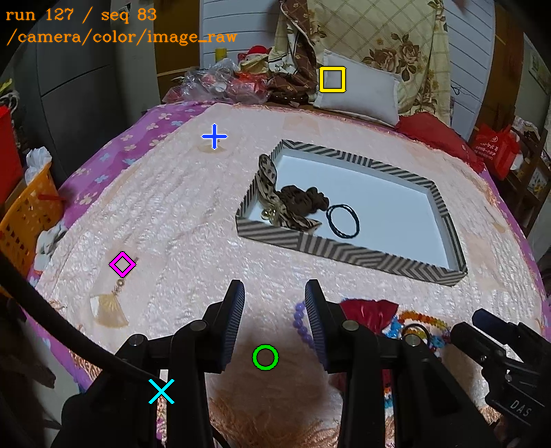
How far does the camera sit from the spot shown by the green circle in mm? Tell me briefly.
Roughly 175mm.
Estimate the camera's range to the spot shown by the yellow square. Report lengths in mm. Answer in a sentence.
The depth is 773mm.
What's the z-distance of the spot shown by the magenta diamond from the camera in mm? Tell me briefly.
226mm or so.
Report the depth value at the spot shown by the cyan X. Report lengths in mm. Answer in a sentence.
It's roughly 50mm from the lens.
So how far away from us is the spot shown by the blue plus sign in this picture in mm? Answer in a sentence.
The spot shown by the blue plus sign sits about 469mm away.
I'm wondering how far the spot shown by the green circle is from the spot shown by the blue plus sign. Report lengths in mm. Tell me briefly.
Somewhere around 479mm.
